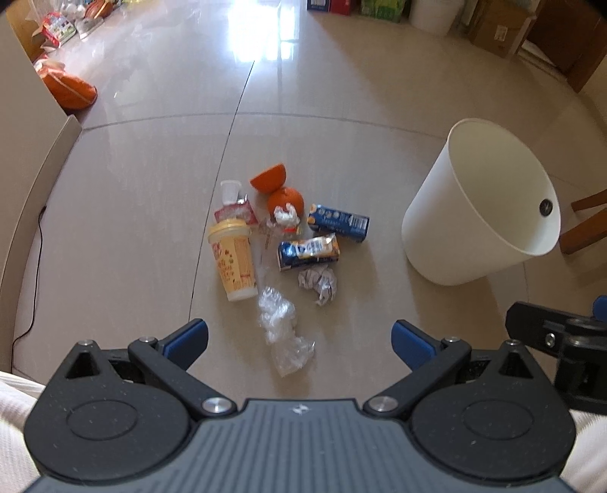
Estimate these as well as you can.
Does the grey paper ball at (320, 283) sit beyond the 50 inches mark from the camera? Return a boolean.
false
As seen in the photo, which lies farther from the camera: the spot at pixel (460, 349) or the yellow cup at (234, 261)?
the yellow cup at (234, 261)
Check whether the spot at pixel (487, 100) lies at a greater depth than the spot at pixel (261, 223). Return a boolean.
true
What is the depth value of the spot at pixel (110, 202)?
~23.1 inches
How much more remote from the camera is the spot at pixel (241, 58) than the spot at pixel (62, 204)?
~8.2 inches
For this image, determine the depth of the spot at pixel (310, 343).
~19.5 inches
